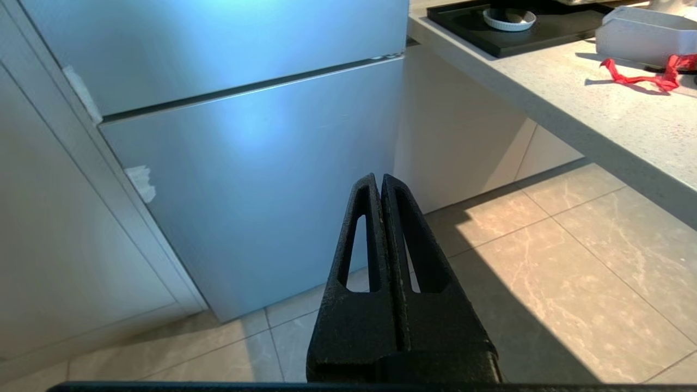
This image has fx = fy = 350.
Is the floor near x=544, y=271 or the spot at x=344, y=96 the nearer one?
It's the spot at x=344, y=96.
